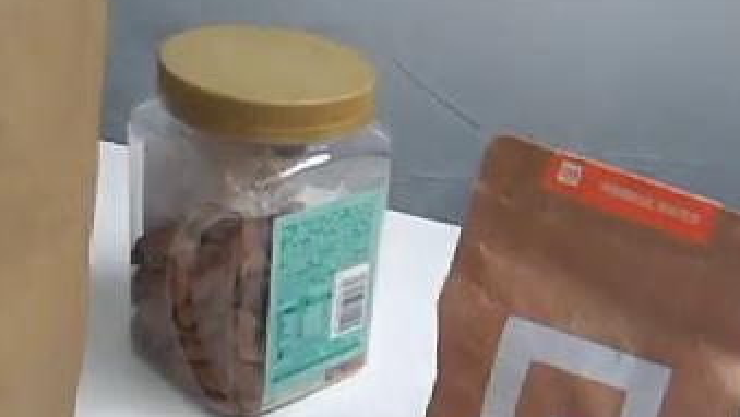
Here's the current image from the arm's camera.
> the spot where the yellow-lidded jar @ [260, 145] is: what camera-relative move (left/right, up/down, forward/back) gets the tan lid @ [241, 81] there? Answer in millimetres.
right 9 mm, down 28 mm and back 3 mm
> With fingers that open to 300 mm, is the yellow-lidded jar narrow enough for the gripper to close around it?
yes
